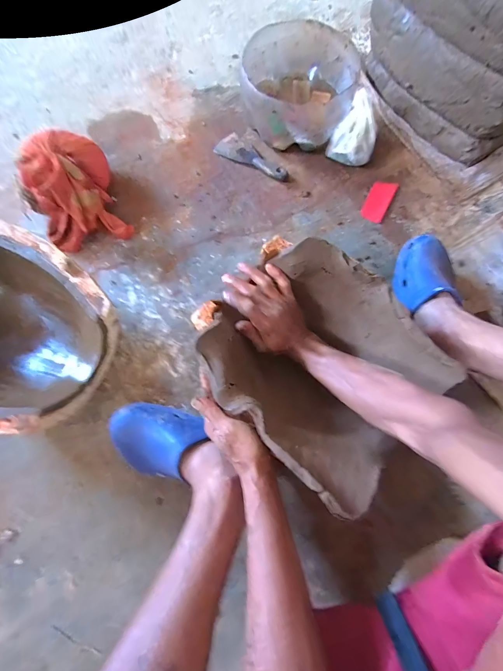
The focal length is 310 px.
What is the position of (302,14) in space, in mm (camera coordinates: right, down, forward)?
(140, -877, 835)

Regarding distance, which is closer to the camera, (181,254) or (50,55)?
(181,254)

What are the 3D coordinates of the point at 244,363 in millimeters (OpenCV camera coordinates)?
(-11, 43, 474)

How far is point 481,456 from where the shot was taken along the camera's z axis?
0.867 ft

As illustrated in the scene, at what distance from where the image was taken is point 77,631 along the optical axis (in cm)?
45.5

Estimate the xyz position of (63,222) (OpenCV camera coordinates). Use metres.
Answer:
(-0.378, -0.227, 0.615)

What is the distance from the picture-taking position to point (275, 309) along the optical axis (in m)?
0.48

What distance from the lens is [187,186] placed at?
2.209 ft

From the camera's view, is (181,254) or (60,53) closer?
(181,254)

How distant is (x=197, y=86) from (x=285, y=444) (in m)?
0.87

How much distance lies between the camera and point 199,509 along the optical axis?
0.39 m

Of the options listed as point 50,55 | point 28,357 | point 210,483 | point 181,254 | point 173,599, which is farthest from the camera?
point 50,55

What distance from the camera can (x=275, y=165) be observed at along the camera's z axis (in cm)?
68.9

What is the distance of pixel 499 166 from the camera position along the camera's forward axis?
0.68 metres

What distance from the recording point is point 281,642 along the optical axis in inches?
11.59

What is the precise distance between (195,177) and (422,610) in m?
0.81

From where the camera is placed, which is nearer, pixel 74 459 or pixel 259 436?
pixel 259 436

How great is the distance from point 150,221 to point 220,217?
149 millimetres

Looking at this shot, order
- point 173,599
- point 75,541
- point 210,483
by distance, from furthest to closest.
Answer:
point 75,541 > point 210,483 > point 173,599

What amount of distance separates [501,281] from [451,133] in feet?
1.13

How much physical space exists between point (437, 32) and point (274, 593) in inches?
36.74

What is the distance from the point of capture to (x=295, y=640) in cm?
29.7

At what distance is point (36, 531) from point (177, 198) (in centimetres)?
66.5
